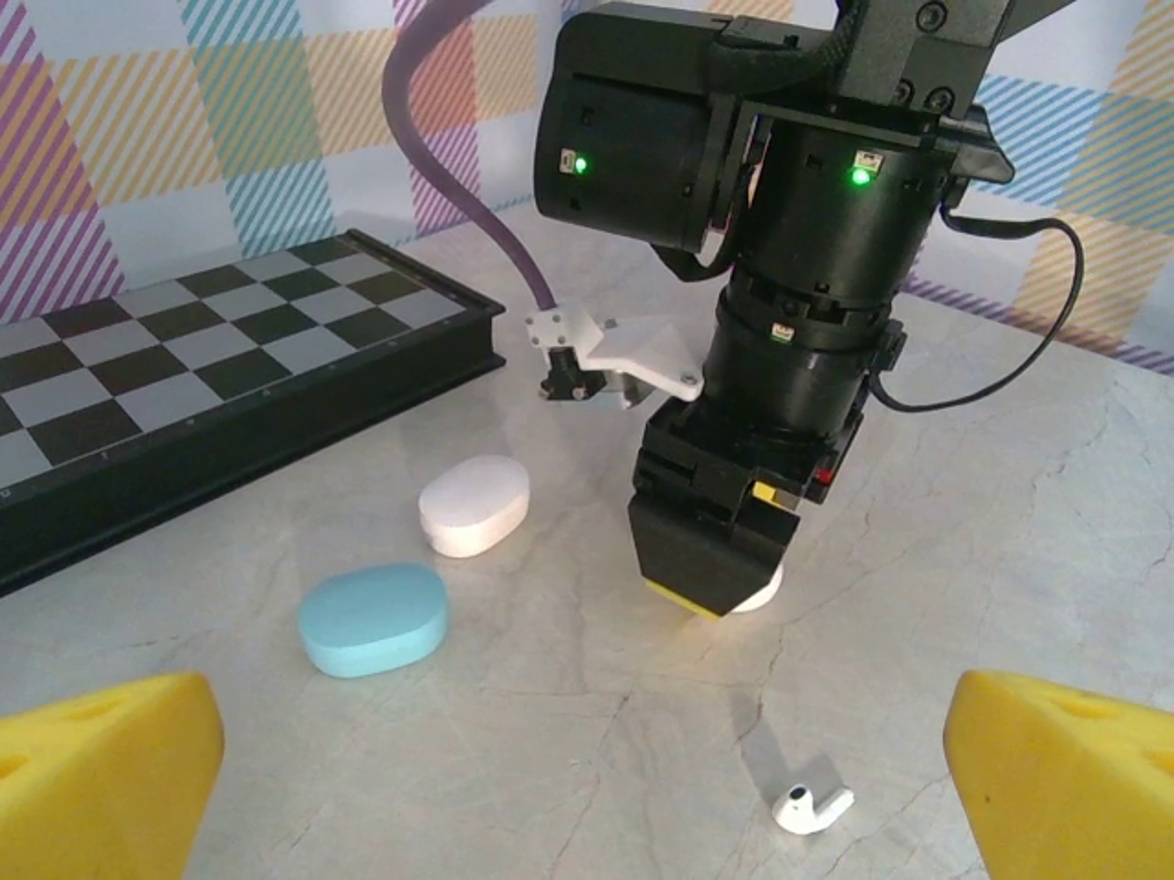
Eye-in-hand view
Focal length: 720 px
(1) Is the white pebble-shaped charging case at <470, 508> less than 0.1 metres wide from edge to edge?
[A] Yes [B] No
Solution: A
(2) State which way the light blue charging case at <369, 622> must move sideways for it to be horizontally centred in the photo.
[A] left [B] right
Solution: B
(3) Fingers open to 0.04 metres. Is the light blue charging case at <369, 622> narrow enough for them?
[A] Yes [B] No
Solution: B
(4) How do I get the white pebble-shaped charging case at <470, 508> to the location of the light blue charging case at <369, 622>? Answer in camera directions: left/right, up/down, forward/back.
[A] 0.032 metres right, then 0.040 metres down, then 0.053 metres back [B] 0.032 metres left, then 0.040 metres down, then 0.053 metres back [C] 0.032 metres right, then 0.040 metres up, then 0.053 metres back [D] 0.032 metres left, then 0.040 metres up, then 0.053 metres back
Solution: B
